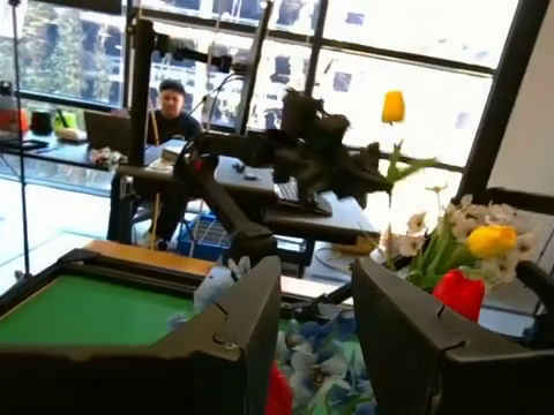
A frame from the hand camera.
Measured from the camera, point (76, 203) sits behind point (466, 307) by three hundred forty-three centimetres.
The distance from the camera to point (350, 38) is three hundred thirty-five centimetres.
Between point (102, 138) and point (52, 73), the one lying at greater depth is point (52, 73).
distance from point (102, 138) to point (466, 307) is roughly two hundred sixty-six centimetres
From the viewpoint of this photo, point (434, 52) is three hundred twenty-nine centimetres away.
From the viewpoint of this photo, point (241, 364) is six centimetres away.
